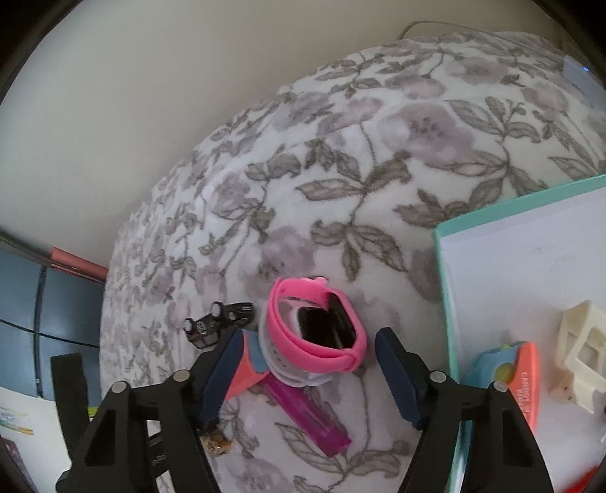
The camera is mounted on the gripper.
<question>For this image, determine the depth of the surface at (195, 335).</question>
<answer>17.5 cm.</answer>
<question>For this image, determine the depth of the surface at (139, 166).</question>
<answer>43.6 cm.</answer>
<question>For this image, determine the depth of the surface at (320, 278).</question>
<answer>15.7 cm.</answer>
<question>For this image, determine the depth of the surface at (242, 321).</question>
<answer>17.1 cm.</answer>
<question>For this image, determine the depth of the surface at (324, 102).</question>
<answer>21.3 cm.</answer>
